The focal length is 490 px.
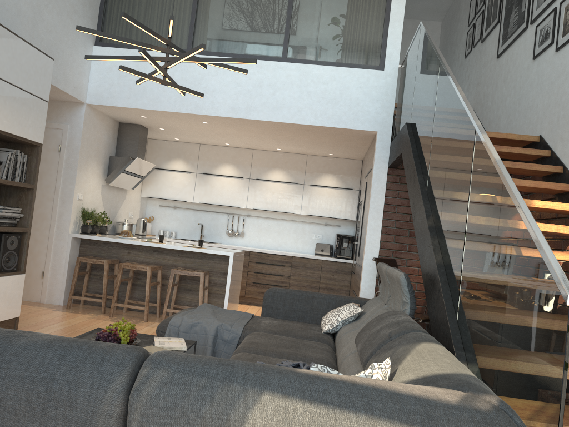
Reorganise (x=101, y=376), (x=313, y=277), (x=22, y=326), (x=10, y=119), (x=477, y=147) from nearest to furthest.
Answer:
(x=101, y=376) → (x=477, y=147) → (x=10, y=119) → (x=22, y=326) → (x=313, y=277)

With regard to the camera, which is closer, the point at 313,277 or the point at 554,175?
the point at 554,175

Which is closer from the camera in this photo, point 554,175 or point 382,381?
point 382,381

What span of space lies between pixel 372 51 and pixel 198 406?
5.14 meters

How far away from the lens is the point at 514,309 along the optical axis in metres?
1.69

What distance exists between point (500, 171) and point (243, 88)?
165 inches

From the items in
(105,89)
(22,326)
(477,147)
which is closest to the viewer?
(477,147)

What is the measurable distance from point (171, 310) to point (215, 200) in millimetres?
2672

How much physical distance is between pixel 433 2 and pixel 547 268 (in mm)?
8680

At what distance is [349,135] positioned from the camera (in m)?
5.95

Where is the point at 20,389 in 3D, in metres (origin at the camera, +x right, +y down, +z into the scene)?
(-0.70, 0.47, 1.31)

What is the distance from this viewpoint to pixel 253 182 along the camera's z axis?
25.5 ft

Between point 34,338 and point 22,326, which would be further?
point 22,326

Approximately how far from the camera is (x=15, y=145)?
4.51 m

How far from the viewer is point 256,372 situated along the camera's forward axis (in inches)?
52.9

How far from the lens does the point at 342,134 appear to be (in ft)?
19.5

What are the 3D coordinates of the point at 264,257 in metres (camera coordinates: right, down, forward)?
(-0.30, 0.67, 7.43)

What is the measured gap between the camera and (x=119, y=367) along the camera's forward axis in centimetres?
134

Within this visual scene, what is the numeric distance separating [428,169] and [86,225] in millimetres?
4255

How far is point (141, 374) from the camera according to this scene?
4.37ft

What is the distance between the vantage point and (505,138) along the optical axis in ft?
14.6

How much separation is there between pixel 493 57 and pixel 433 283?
4430 mm

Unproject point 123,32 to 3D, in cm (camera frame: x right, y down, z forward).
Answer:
(-193, -217, 592)
